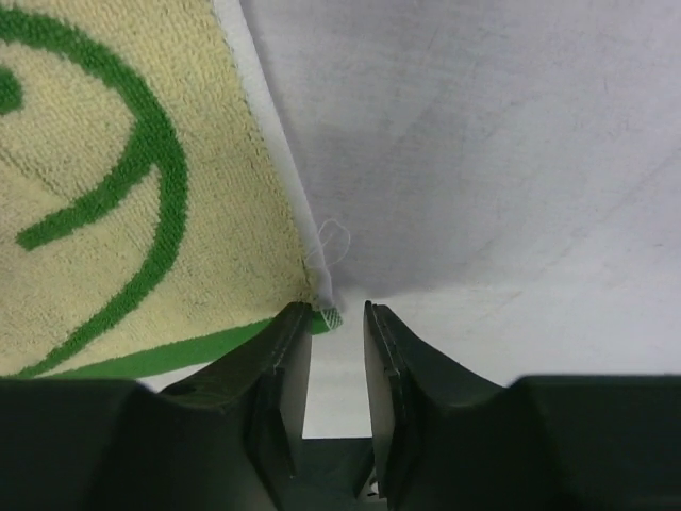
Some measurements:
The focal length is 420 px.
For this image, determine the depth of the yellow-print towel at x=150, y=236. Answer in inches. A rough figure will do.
Estimated at 5 inches.
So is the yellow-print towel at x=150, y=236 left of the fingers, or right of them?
From what I can see, left.
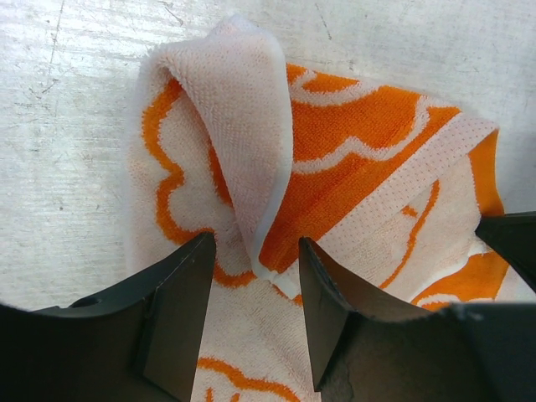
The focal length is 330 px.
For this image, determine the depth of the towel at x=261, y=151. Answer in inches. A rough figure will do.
Estimated at 5 inches.
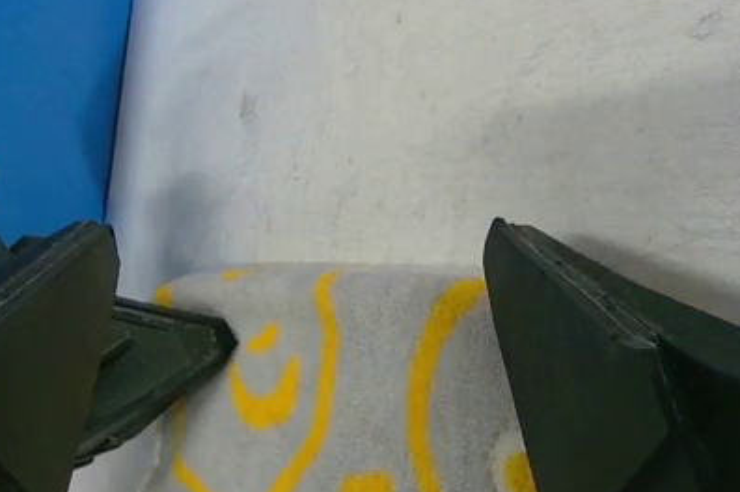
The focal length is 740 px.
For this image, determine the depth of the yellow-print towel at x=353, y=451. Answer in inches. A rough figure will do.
Estimated at 8 inches.
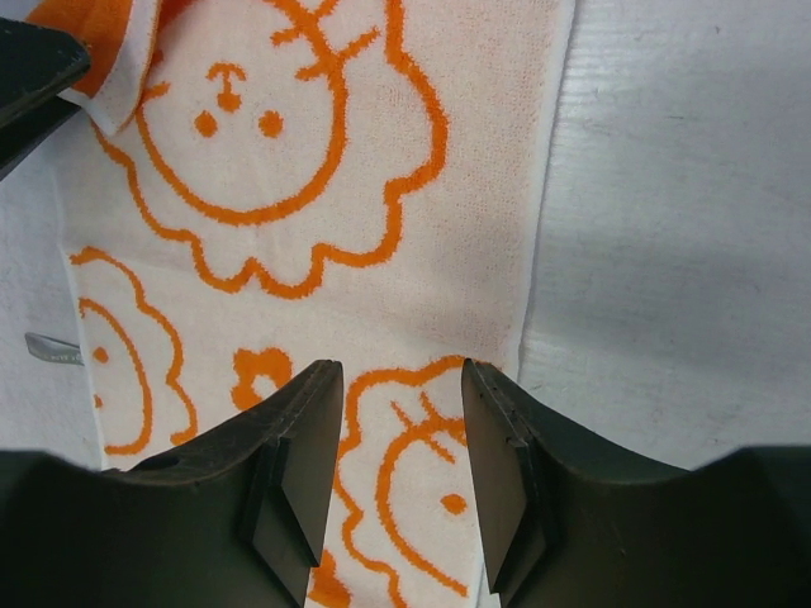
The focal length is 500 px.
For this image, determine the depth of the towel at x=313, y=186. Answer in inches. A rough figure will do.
Estimated at 8 inches.
